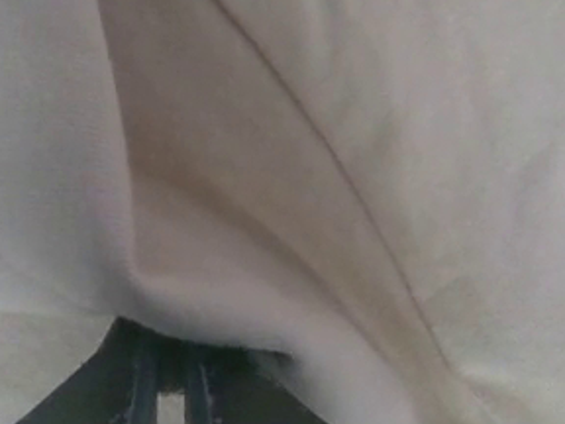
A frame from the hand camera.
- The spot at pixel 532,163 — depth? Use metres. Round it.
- Looks like 0.16 m.
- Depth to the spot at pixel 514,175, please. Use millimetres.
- It's about 162 mm away.
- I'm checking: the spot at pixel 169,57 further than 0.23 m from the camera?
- nope
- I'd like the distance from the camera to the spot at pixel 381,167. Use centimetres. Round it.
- The camera is 16 cm from the spot at pixel 381,167.
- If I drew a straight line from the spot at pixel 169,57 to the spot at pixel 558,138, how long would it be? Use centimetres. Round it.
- Best guess: 8 cm.
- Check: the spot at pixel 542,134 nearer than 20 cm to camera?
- yep
